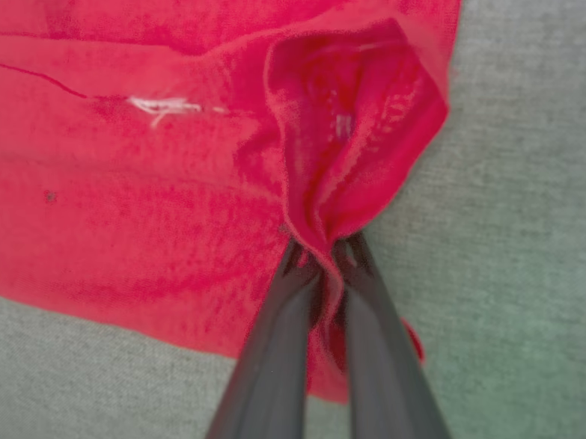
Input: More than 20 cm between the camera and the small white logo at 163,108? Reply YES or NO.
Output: NO.
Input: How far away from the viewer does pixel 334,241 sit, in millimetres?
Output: ~87 mm.
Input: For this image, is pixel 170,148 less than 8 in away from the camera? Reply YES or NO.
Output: YES.
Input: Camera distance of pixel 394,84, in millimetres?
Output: ~77 mm.
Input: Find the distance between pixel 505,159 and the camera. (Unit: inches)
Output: ~3.2 in.
